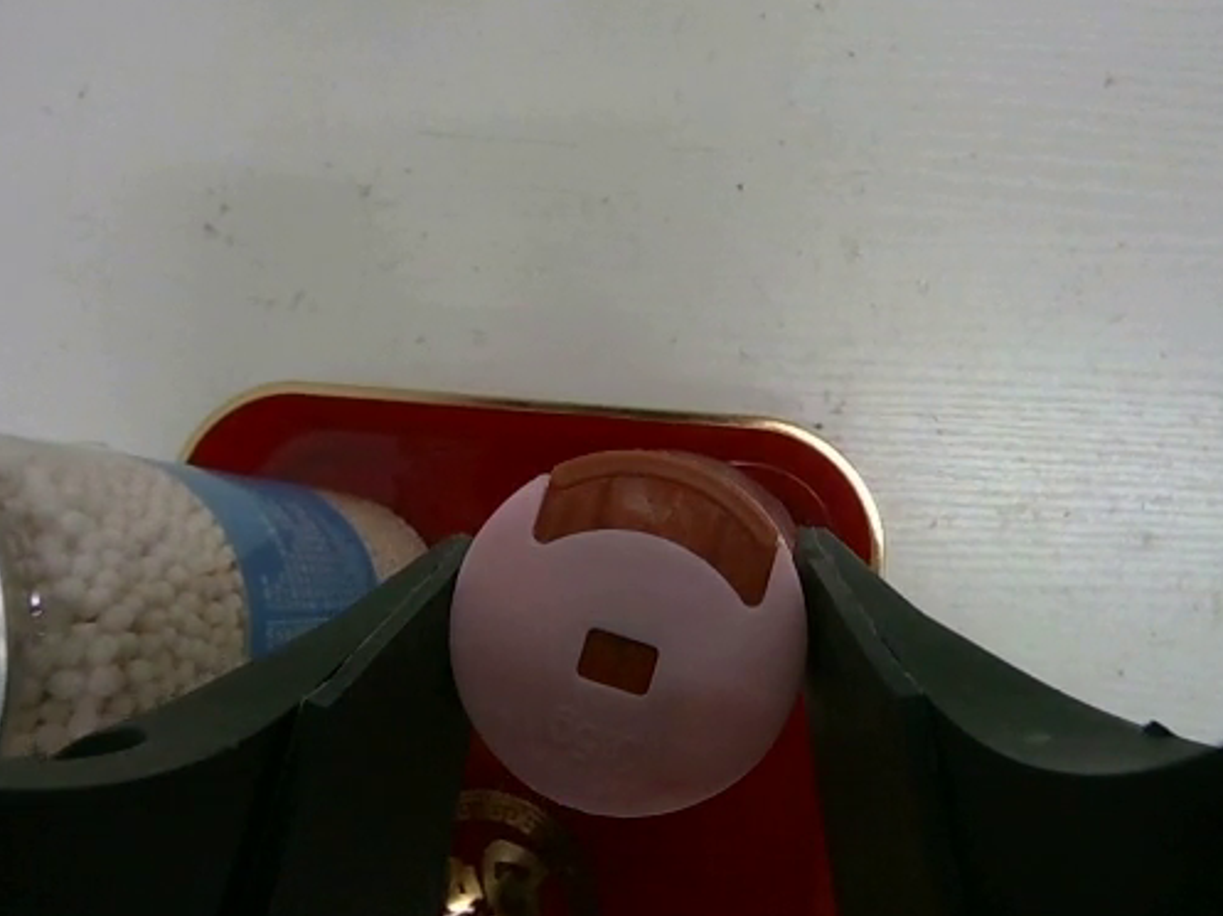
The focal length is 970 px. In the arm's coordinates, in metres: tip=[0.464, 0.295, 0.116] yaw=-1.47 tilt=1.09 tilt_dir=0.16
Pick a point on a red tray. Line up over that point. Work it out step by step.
Red tray: pixel (697, 907)
Spot straight below the gripper: (638, 555)
Gap right in the picture ~ -0.001 m
Gap up in the picture ~ -0.073 m
Picture right, in the arm's axes = (cos(yaw), sin(yaw)) = (cos(-1.47), sin(-1.47)) = (0.101, -0.995)
Picture up, in the arm's axes = (-sin(yaw), cos(yaw)) = (0.995, 0.101)
Move = gap right * picture right + gap up * picture up = -0.001 * (0.101, -0.995) + (-0.073) * (0.995, 0.101) = (-0.073, -0.006) m
New position = tip + move = (0.464, 0.295) + (-0.073, -0.006) = (0.391, 0.289) m
Length of the move = sqrt((-0.073)**2 + (-0.006)**2) = 0.073 m
Already lined up (within 0.02 m)? 0.073 >= 0.02, so no
